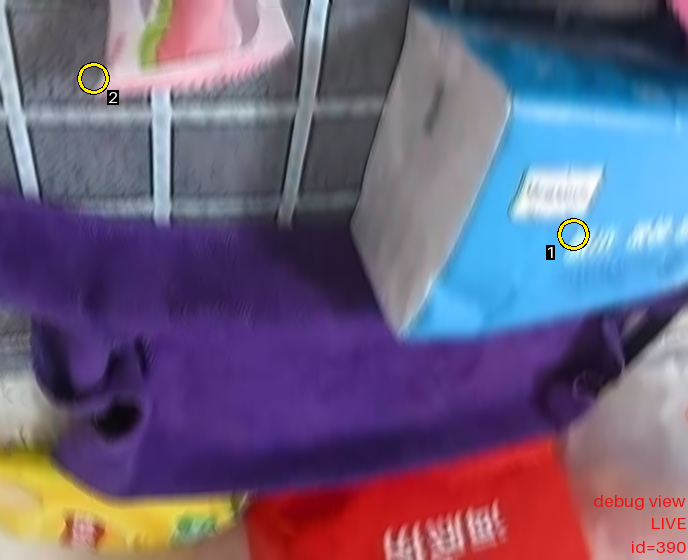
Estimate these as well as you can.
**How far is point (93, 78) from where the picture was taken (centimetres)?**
13.5 centimetres

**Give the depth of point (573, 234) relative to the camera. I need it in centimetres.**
15.1 centimetres

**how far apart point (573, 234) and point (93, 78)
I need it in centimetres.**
13.9 centimetres

